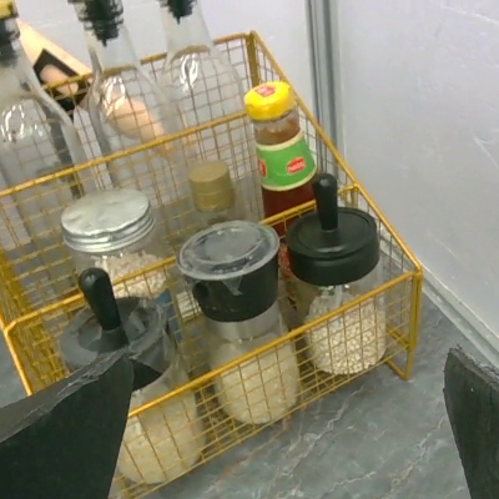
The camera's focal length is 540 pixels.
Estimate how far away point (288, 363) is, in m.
0.366
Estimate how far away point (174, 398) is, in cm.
32.1
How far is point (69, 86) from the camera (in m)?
0.451
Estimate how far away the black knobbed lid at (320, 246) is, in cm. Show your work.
Actual size ≈ 6.3 cm
Endpoints: (292, 273), (360, 209)
Size in pixels = √((360 - 292)² + (273 - 209)²) = 93 px
Distance from the camera = focal length · actual size / size in pixels = 540 · 6.3 / 93 = 36.6 cm
